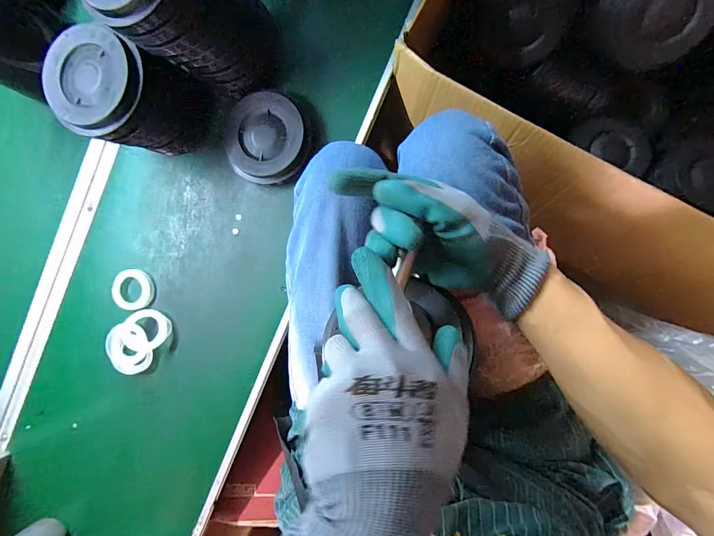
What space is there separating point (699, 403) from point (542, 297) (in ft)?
0.382

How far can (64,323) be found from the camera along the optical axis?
0.558 metres

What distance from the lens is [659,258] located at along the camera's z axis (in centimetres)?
49.1

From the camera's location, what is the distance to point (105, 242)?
0.532 m

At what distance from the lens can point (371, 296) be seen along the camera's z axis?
0.762 ft

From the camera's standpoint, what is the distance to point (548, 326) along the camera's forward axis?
28.5 centimetres

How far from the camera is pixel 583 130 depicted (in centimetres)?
60.3

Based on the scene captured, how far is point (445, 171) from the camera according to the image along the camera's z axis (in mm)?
325

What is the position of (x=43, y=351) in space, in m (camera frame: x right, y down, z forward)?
(-0.483, 0.128, 0.552)

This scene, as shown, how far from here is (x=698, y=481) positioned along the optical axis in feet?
0.777

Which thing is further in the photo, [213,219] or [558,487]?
[213,219]

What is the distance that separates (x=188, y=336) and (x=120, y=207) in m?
0.214

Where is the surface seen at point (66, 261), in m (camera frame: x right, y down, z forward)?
(-0.435, -0.010, 0.535)

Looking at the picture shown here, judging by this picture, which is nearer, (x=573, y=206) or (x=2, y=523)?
(x=573, y=206)

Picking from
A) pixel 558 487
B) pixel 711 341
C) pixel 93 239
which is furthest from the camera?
pixel 93 239

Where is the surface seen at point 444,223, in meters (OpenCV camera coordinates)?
(0.065, -0.034, 0.268)

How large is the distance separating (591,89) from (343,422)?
0.644 metres

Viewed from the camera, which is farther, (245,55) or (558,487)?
(245,55)

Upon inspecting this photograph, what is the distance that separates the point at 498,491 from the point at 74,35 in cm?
64.5

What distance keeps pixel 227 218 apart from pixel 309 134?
16.5cm

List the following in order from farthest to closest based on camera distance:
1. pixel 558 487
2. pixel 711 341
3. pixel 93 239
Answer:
1. pixel 93 239
2. pixel 711 341
3. pixel 558 487

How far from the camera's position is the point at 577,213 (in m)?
0.501

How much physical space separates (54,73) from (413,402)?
0.516 m
